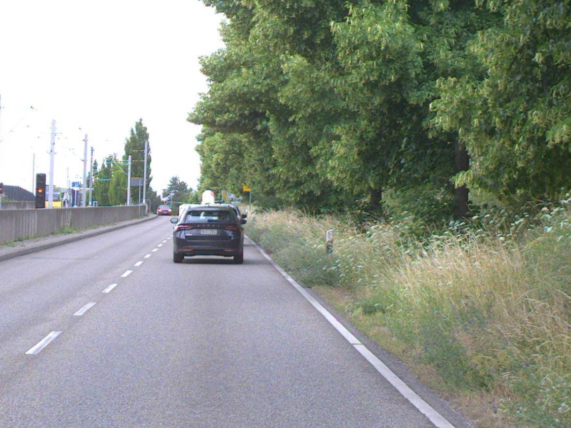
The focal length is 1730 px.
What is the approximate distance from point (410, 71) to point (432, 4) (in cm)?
232

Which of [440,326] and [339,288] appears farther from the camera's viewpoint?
[339,288]

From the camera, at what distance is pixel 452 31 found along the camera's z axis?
2767 centimetres

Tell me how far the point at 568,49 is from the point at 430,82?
11.9m

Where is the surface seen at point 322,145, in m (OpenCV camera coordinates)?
(0.93, -1.72, 43.85)

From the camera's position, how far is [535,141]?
15.9m

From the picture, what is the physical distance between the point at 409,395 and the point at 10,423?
11.5 ft

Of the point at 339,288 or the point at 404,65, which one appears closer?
the point at 404,65

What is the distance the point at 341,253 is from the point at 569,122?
1784 centimetres

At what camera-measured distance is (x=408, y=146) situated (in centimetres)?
3071

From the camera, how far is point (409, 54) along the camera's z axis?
26.1 meters

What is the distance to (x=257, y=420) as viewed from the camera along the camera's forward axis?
12.2m

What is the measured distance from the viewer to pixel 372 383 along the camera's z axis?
15.1 metres

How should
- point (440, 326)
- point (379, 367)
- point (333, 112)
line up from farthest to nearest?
point (333, 112), point (440, 326), point (379, 367)

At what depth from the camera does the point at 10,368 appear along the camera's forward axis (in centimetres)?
1591

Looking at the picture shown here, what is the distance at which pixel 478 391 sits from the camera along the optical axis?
542 inches

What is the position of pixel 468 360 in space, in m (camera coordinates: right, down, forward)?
(1.53, 1.22, 14.58)

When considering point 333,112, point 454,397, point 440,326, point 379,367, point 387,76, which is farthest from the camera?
point 333,112

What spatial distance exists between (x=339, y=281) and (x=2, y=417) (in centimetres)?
1906

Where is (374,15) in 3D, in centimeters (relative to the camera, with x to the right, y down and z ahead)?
(142, -313, 2762)

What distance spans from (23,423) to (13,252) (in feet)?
107

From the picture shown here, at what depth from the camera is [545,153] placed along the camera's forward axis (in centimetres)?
1592
